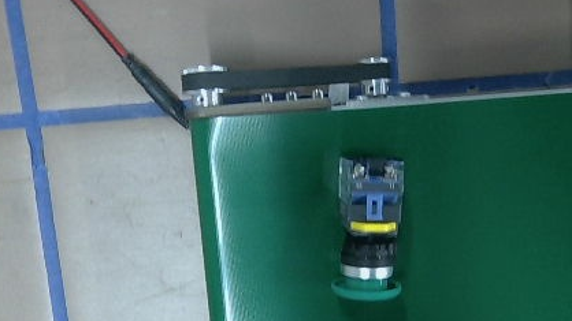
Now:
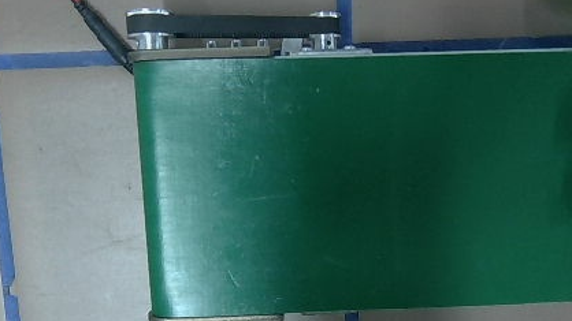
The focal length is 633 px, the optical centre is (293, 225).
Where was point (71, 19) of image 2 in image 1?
[118, 73]
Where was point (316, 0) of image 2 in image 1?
[362, 43]
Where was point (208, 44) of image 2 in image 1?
[264, 97]
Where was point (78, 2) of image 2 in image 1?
[125, 55]
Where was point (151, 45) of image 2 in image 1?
[207, 102]
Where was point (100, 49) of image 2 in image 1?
[148, 101]
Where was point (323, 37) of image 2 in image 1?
[374, 82]
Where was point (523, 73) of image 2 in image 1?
out of view
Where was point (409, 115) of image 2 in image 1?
[466, 158]
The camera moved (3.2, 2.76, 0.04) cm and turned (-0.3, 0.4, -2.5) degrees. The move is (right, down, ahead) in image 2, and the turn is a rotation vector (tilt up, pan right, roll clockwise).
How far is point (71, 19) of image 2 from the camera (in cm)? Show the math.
Match in image 1: (118, 73)
Lens distortion: small
Without the rotation = (118, 73) rotated by (0.3, -0.4, 2.5) degrees = (120, 62)
Parallax in x = 120 − 71 = 49 px
Pixels from centre = 120 − 293 = -173 px
Depth = (focal length × move right − pixels from centre × move ahead) ÷ parallax = (633 × 3.2 − (-173) × 0.04) ÷ 49 = (2025.6 − (-6.92)) ÷ 49 = 2032.52 ÷ 49 = 41.5 cm
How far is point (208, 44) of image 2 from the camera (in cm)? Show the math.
Match in image 1: (264, 97)
Lens distortion: small
Without the rotation = (264, 97) rotated by (0.3, -0.4, 2.5) degrees = (265, 92)
Parallax in x = 265 − 208 = 57 px
Pixels from centre = 265 − 293 = -28 px
Depth = (focal length × move right − pixels from centre × move ahead) ÷ parallax = (633 × 3.2 − (-28) × 0.04) ÷ 57 = (2025.6 − (-1.12)) ÷ 57 = 2026.72 ÷ 57 = 35.6 cm
